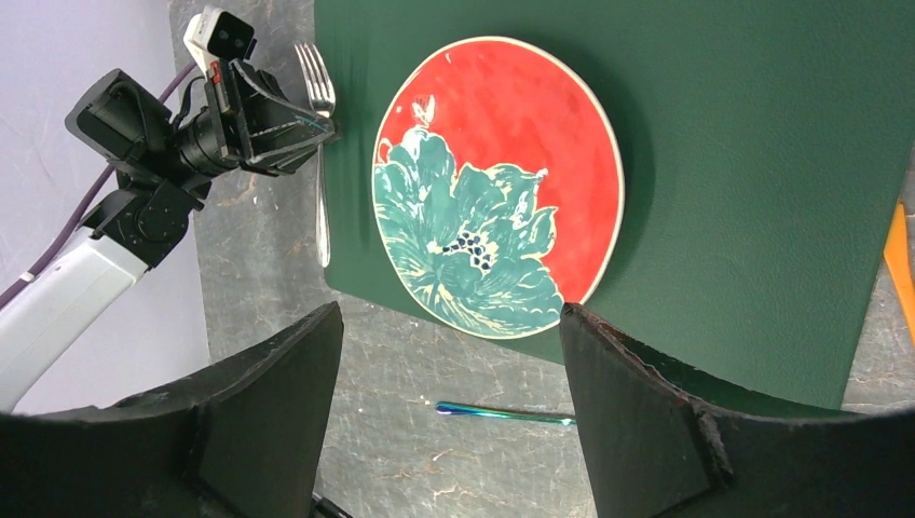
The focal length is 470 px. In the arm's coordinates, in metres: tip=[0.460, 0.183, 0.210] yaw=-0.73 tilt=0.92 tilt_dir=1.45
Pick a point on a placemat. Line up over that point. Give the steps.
Placemat: at (754, 92)
Going straight down, the gripper lands at: (635, 243)
Error right in the picture ≈ 0.059 m
Error up in the picture ≈ 0.088 m
Picture right, in the arm's axes = (cos(yaw), sin(yaw)) = (cos(-0.73), sin(-0.73)) = (0.745, -0.667)
Picture up, in the arm's axes = (-sin(yaw), cos(yaw)) = (0.667, 0.745)
Move = error right · picture right + error up · picture up = 0.059 · (0.745, -0.667) + 0.088 · (0.667, 0.745) = (0.103, 0.026) m
New position = tip + move = (0.460, 0.183) + (0.103, 0.026) = (0.563, 0.209) m
Distance to move = √(0.103² + 0.026²) = 0.106 m
Lined up before the move (within 0.02 m)? 0.106 ≥ 0.02, so no
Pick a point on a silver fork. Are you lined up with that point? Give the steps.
Silver fork: at (318, 85)
Going straight down, the gripper lands at: (635, 243)
Error right in the picture ≈ -0.313 m
Error up in the picture ≈ 0.133 m
Picture right, in the arm's axes = (cos(yaw), sin(yaw)) = (cos(-0.73), sin(-0.73)) = (0.745, -0.667)
Picture up, in the arm's axes = (-sin(yaw), cos(yaw)) = (0.667, 0.745)
Move = error right · picture right + error up · picture up = -0.313 · (0.745, -0.667) + 0.133 · (0.667, 0.745) = (-0.144, 0.308) m
New position = tip + move = (0.460, 0.183) + (-0.144, 0.308) = (0.316, 0.491) m
Distance to move = √((-0.144)² + 0.308²) = 0.340 m
Lined up (within 0.02 m)? 0.340 ≥ 0.02, so no
